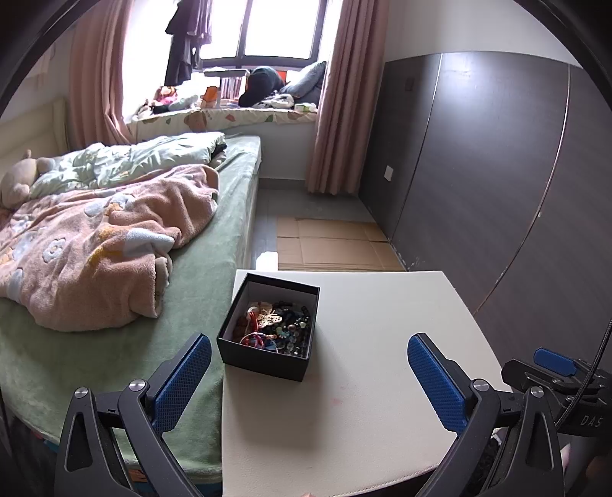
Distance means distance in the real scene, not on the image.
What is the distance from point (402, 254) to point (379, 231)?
0.30 m

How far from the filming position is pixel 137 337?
0.26 m

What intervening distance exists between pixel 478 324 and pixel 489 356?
0.49 metres

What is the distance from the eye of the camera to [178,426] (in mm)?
190

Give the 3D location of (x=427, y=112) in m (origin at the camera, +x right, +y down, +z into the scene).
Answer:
(0.610, -0.785, 0.903)

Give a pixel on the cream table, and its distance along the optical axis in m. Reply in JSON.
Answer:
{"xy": [382, 344], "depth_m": 0.323}

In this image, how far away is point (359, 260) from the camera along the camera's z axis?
4.008 feet

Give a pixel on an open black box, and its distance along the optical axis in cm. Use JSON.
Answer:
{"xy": [267, 359], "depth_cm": 24.0}

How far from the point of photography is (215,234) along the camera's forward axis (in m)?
0.49

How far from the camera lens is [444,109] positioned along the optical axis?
77.2 centimetres

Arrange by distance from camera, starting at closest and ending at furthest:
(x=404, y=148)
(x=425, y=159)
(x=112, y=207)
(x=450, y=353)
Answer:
(x=450, y=353) < (x=112, y=207) < (x=425, y=159) < (x=404, y=148)

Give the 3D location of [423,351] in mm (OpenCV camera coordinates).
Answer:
(51, 38, 91)

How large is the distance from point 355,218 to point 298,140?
28.77 inches

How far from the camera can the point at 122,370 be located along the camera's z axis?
220 millimetres

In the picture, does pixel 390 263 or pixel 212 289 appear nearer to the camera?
pixel 212 289

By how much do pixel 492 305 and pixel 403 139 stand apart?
1.03 metres

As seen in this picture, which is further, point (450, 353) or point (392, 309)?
point (392, 309)

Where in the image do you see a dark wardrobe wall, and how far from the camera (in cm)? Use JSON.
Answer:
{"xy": [497, 190], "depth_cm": 58.5}

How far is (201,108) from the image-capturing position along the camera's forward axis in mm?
1351

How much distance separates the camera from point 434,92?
805 mm
